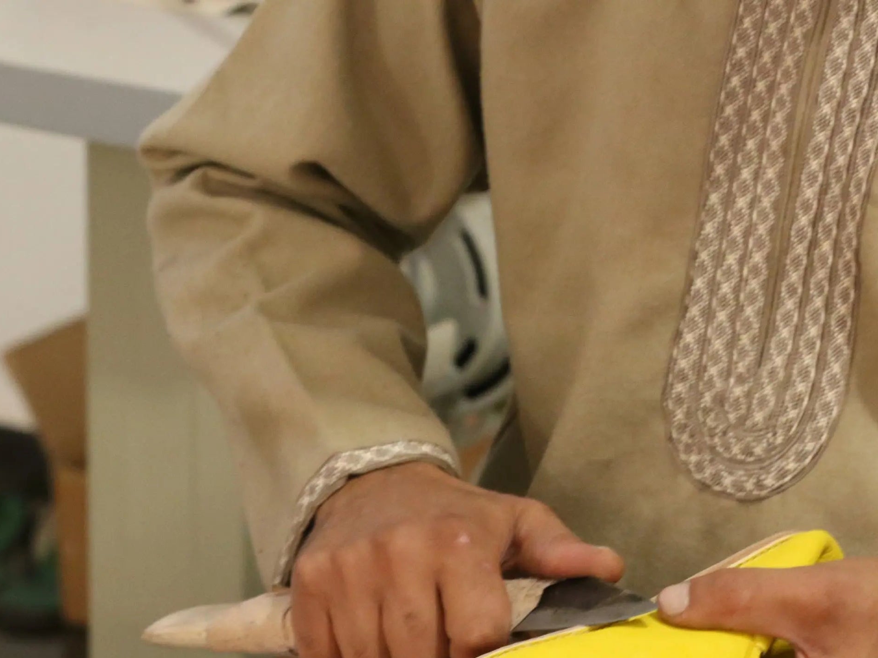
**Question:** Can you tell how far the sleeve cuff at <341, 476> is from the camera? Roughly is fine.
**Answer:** The depth is 0.96 m.

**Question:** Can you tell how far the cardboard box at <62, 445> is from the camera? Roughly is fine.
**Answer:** The depth is 2.27 m.

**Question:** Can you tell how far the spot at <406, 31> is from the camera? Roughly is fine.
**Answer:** The depth is 1.03 m.

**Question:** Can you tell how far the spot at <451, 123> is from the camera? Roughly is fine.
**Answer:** The depth is 1.05 m.

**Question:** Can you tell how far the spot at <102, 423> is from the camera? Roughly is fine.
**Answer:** The depth is 1.52 m.

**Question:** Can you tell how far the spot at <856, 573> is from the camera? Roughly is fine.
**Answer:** The depth is 0.82 m.

